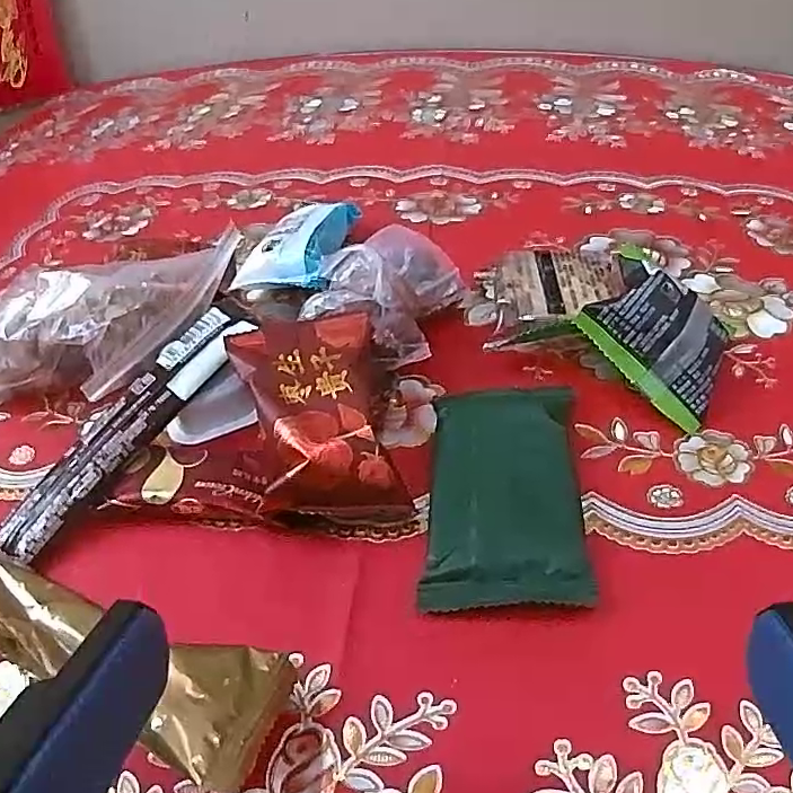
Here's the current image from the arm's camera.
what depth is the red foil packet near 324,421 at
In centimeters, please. About 22.0 centimeters
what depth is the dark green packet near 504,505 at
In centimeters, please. About 21.7 centimeters
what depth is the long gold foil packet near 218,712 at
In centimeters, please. About 15.4 centimeters
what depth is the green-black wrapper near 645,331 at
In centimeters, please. About 24.9 centimeters
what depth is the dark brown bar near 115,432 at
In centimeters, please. About 22.7 centimeters
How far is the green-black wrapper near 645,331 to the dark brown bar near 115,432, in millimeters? About 196 millimeters
